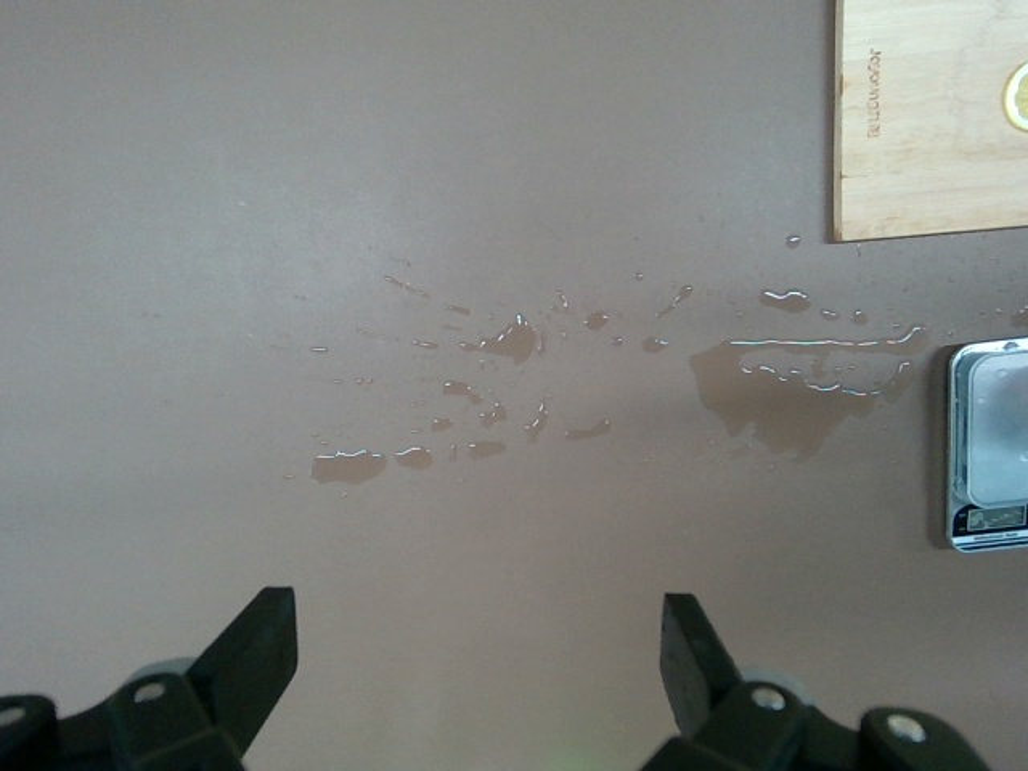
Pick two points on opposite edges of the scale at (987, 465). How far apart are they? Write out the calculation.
True span ~ 20.0 cm
Edge pixels: (987, 342), (987, 548)
Span in pixels = 548 - 342 = 206 px
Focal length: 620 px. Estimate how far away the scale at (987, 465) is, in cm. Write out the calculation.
Distance = focal length * true span / span in pixels = 620 * 20.0 / 206 = 60.2 cm
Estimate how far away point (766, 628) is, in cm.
63.4
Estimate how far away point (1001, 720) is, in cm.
65.3
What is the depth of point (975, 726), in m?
0.655
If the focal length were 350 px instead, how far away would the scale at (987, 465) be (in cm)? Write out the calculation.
Distance = focal length * true span / span in pixels = 350 * 20.0 / 206 = 34.0 cm
